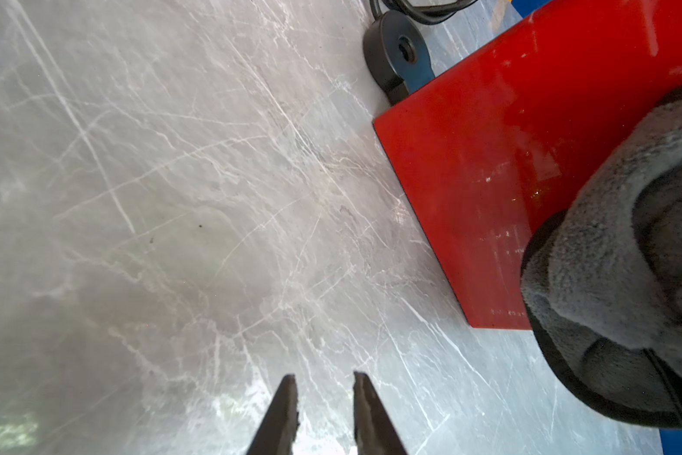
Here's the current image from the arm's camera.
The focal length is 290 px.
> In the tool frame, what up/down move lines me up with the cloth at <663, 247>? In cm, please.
up: 3.1 cm
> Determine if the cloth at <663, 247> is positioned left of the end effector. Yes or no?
no
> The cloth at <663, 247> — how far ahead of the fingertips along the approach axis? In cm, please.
~3.2 cm
